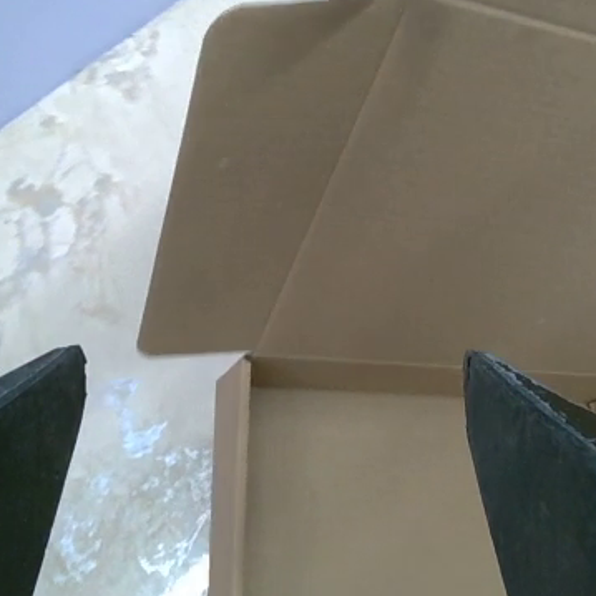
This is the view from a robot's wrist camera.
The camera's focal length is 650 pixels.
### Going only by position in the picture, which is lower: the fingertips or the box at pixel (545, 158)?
the fingertips

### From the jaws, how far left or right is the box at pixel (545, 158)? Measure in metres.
right by 0.094

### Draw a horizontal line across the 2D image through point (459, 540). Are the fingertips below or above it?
above

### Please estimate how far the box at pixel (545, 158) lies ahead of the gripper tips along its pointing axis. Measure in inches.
3.8

